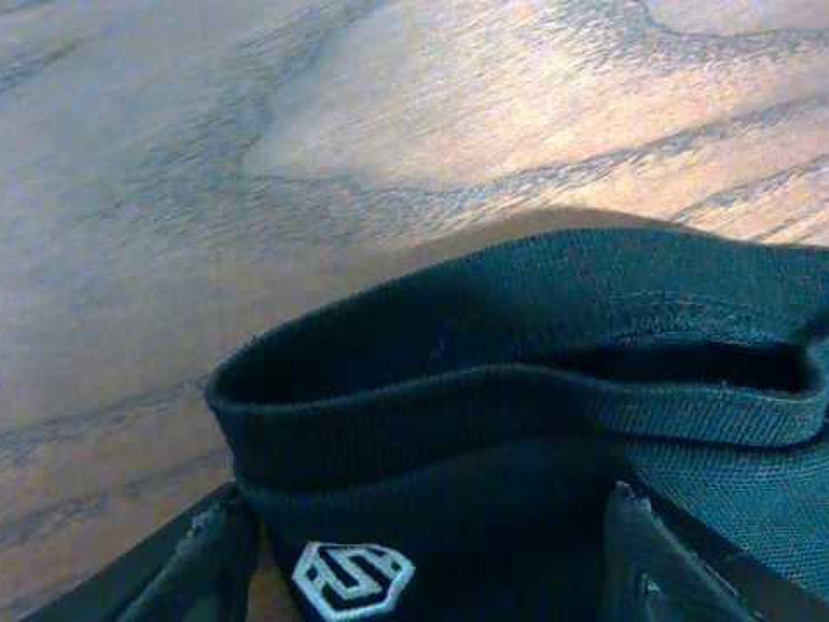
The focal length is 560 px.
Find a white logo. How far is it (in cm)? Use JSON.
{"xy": [351, 577], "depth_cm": 9.0}
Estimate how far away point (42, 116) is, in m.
0.110
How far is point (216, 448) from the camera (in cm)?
10.1
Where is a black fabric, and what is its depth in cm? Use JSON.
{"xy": [746, 374], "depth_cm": 10.9}
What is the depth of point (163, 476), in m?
0.100
